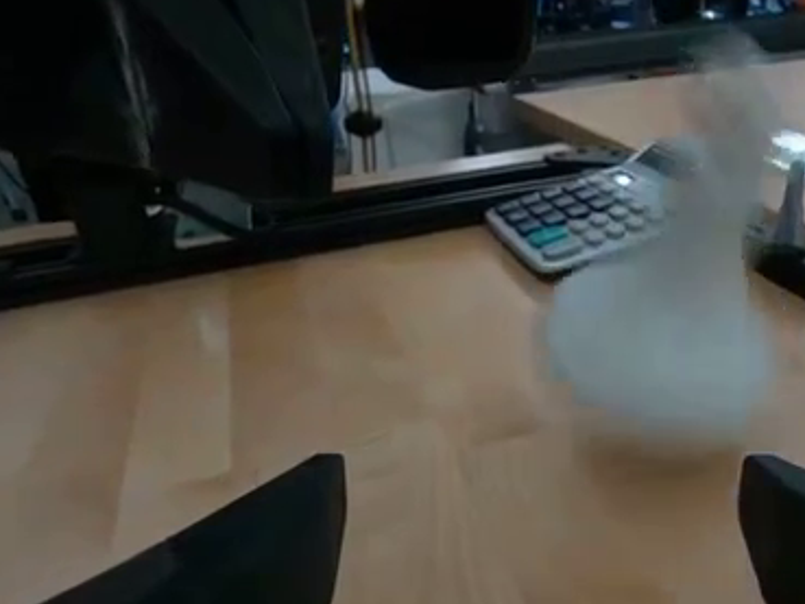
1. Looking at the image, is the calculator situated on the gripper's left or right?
right
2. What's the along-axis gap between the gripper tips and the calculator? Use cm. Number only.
35.8
